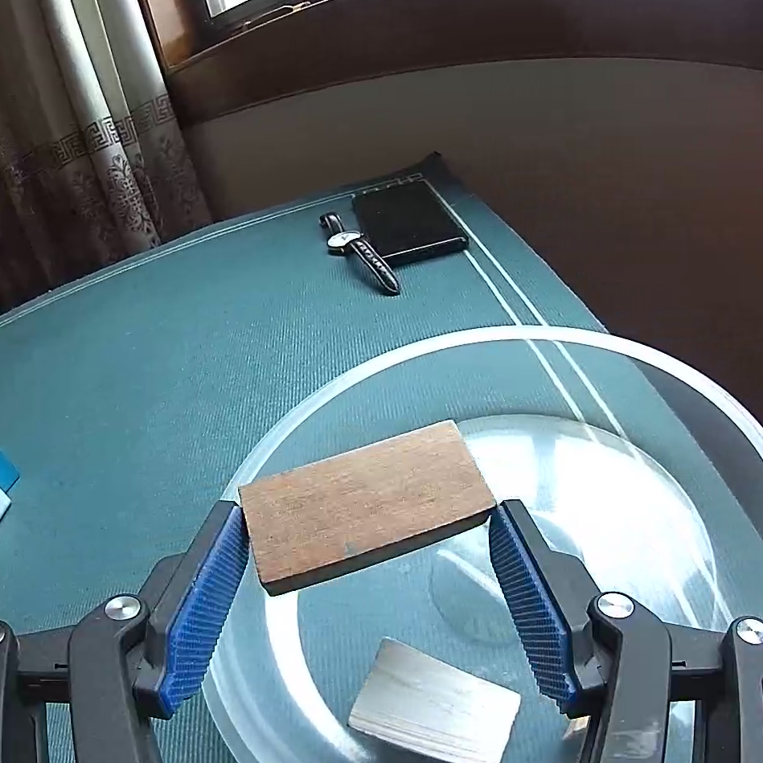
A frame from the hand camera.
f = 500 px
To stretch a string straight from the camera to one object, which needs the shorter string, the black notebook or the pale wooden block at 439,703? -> The pale wooden block
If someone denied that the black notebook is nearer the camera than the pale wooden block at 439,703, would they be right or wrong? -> Right
